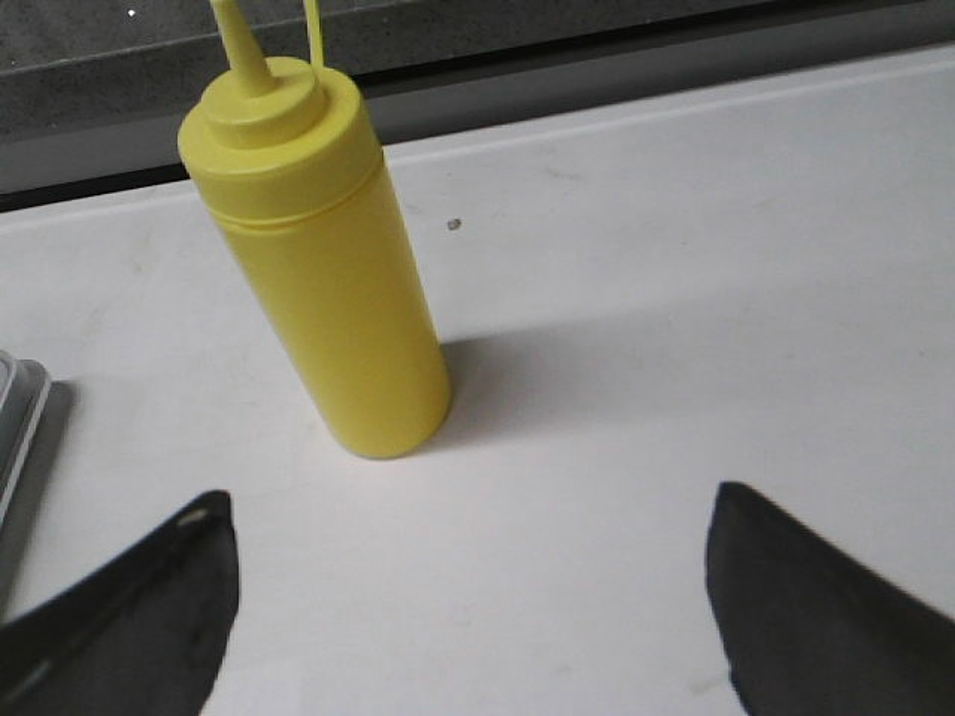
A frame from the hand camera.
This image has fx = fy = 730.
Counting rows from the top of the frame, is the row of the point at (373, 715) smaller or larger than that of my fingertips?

larger

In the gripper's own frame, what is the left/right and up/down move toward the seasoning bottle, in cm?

left: 5.0, then up: 1.3

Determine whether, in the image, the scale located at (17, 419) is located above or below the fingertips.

above

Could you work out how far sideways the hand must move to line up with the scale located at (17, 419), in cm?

left: 22.5

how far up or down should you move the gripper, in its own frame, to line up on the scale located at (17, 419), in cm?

down: 9.1

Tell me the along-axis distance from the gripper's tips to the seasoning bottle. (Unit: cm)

12.9

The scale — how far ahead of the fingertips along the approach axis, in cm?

22.8

